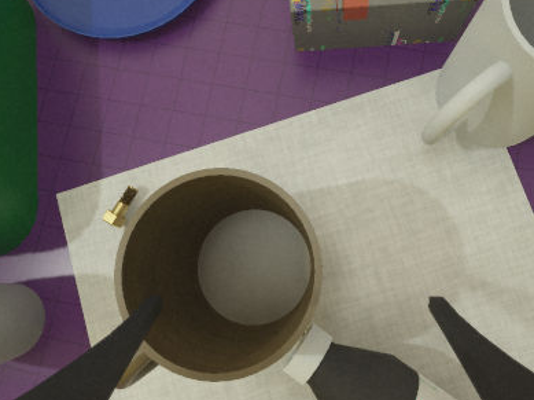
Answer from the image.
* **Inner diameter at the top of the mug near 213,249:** 82 millimetres
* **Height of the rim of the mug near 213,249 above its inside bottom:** 90 millimetres
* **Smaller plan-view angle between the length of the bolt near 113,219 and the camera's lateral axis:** 59°
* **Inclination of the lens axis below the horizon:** 79°
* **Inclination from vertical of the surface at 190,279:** 6°
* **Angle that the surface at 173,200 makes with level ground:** 89°
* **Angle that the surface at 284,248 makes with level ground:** 0°
